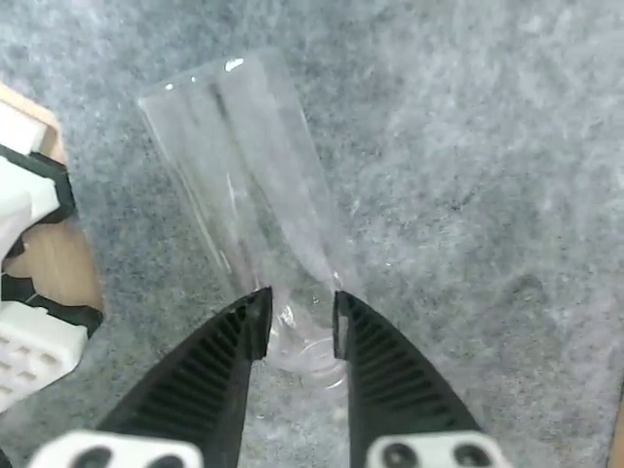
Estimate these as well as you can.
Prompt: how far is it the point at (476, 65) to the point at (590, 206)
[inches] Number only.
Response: 2.5

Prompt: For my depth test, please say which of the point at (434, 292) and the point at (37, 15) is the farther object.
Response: point at (434, 292)

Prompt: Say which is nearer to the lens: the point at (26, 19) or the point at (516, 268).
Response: point at (26, 19)

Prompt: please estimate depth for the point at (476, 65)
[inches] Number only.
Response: 5.4

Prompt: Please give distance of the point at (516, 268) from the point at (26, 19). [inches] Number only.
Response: 6.9

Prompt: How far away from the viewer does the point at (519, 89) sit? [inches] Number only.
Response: 5.5

